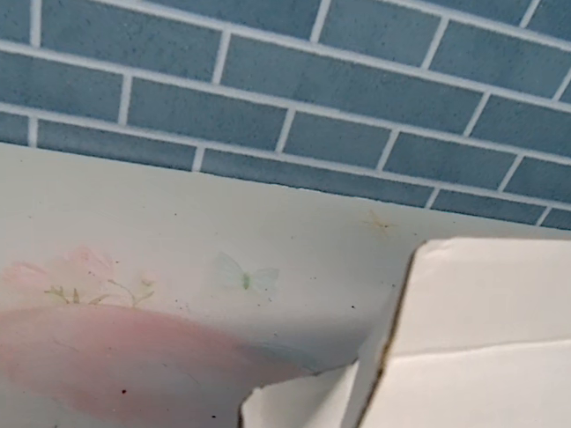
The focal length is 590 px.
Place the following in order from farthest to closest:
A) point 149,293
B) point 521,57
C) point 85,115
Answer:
point 521,57, point 85,115, point 149,293

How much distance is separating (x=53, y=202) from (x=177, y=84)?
0.445 feet

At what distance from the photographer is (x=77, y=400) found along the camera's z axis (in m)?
0.256

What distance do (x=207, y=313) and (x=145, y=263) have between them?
0.163 feet

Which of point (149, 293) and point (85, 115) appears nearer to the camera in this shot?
point (149, 293)

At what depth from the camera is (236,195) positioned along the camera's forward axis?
0.448 m

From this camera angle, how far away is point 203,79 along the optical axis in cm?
46.1

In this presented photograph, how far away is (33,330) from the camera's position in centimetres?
28.3

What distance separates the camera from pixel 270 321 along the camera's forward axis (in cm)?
34.4

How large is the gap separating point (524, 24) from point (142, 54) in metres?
0.290

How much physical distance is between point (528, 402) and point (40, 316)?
0.235m

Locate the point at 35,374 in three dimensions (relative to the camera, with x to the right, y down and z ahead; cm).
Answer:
(-11.8, 7.0, 26.1)

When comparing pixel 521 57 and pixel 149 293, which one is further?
pixel 521 57

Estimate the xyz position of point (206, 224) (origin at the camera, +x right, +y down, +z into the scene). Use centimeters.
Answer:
(-5.5, 1.0, 40.4)

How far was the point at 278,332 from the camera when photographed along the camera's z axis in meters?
0.338

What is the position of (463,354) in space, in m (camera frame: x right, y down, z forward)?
(0.041, 0.032, 0.139)

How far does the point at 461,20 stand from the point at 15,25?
31.9 centimetres

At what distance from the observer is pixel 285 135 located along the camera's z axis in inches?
19.76

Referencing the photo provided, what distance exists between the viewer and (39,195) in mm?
373

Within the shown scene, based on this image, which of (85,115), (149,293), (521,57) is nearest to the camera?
(149,293)

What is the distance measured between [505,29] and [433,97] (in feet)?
0.214

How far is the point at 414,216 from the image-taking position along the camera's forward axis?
509mm

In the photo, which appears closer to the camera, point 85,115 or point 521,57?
point 85,115
